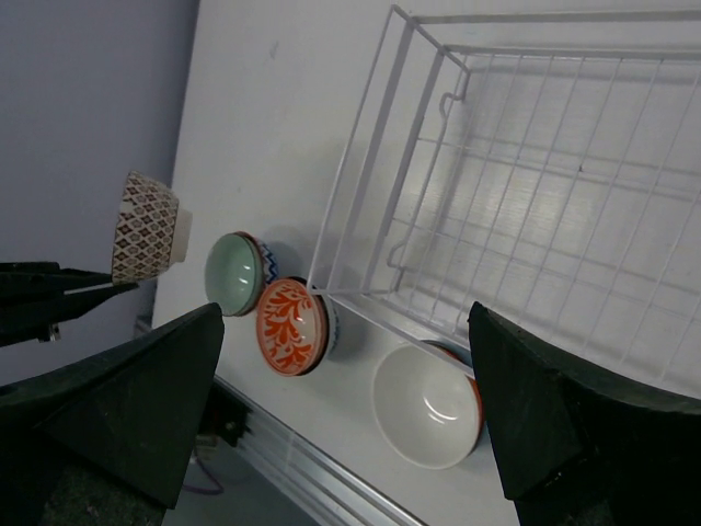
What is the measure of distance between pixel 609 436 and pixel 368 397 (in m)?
0.473

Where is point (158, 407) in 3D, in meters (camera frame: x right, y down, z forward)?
(-0.049, 0.036, 0.104)

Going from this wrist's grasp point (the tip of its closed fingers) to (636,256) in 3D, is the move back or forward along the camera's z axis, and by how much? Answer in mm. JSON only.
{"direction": "forward", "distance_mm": 200}

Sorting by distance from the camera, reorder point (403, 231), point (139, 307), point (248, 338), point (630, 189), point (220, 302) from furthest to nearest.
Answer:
point (139, 307) → point (248, 338) → point (220, 302) → point (403, 231) → point (630, 189)

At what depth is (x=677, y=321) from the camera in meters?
0.331

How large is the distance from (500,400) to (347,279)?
432 millimetres

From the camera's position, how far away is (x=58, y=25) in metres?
0.690

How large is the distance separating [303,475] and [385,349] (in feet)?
0.740

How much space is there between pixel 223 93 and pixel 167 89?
186 millimetres

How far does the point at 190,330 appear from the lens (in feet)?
0.403

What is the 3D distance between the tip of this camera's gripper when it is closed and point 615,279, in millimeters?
301

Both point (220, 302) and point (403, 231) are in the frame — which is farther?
point (220, 302)

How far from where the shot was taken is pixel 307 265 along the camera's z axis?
58.9cm

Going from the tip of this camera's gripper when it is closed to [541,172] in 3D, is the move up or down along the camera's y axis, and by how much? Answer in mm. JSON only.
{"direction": "up", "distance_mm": 100}

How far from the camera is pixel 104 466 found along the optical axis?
8.3cm

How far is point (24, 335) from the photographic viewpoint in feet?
1.248

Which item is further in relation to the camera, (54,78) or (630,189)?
(54,78)

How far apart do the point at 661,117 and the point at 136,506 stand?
16.48 inches

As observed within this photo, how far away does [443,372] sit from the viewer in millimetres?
438

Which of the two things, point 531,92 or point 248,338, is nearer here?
point 531,92

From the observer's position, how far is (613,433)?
63 millimetres

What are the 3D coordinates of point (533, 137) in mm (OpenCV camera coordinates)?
(165, -116, 405)

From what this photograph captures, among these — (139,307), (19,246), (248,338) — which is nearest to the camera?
(248,338)

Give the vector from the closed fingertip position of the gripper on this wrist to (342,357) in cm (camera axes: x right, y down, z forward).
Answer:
(-1.6, 10.4, 39.5)

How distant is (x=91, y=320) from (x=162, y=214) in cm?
56.3

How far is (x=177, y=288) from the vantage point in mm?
806

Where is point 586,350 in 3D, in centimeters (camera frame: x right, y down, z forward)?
(19.7, 7.7, 37.1)
